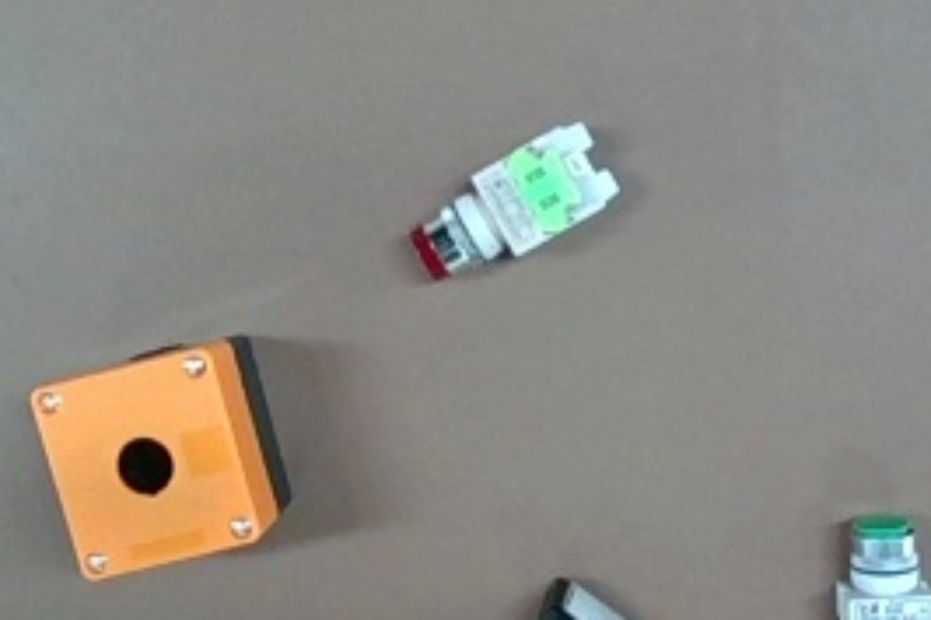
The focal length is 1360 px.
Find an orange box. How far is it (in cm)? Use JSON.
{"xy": [159, 439], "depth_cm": 51.2}
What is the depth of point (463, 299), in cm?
56.8
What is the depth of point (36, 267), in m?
0.565
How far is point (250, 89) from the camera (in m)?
0.556
